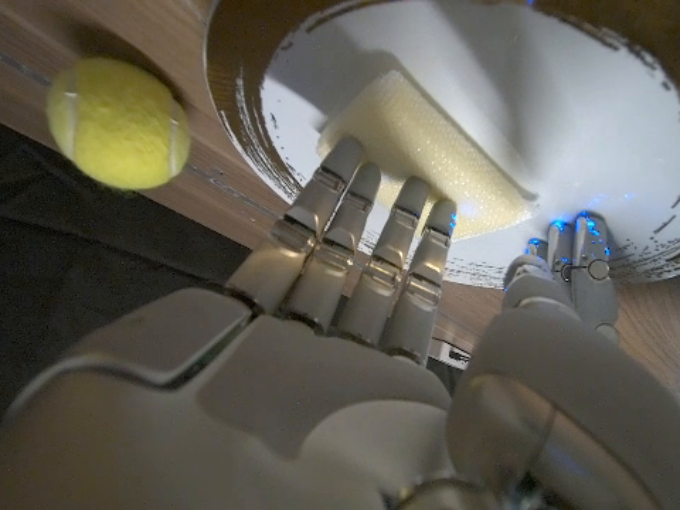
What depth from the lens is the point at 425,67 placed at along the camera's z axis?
0.352ft

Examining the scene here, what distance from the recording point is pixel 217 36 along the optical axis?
14.0cm

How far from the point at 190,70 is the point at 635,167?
21.1 centimetres

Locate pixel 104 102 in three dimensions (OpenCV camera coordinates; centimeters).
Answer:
(-11.6, -7.0, 17.4)

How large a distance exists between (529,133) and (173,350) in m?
0.129

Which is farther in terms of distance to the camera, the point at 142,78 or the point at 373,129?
the point at 142,78

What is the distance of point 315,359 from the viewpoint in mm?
68

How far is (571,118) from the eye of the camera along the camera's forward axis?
0.102 meters

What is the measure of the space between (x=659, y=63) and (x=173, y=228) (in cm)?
59.5

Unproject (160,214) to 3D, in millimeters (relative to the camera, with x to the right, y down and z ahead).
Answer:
(-284, -59, 547)

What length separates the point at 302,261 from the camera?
4.20 inches

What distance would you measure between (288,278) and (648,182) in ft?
0.456

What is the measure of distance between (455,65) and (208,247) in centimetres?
54.4

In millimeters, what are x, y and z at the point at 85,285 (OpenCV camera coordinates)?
(-360, 42, 495)

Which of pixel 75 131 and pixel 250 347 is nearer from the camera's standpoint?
pixel 250 347

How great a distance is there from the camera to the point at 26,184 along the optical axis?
47.3cm

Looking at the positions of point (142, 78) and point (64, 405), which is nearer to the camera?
point (64, 405)

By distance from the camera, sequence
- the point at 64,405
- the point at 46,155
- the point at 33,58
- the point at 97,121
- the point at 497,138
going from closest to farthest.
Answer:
the point at 64,405, the point at 497,138, the point at 97,121, the point at 33,58, the point at 46,155

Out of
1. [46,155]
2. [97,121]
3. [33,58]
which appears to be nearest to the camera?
[97,121]

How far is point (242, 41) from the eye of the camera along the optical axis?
13.7cm

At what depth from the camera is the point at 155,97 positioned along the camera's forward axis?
0.614 feet

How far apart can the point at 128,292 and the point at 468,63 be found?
0.563 m

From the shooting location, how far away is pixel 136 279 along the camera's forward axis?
0.525 metres
